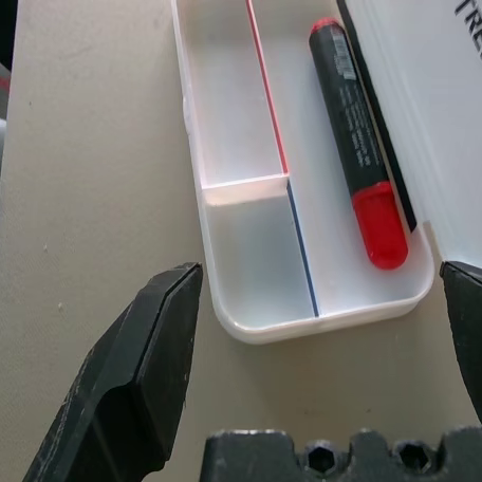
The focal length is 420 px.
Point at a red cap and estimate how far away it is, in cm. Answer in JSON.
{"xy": [381, 226], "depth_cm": 16.9}
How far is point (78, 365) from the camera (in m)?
0.158
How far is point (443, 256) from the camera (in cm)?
16.3
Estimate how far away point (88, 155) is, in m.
0.190
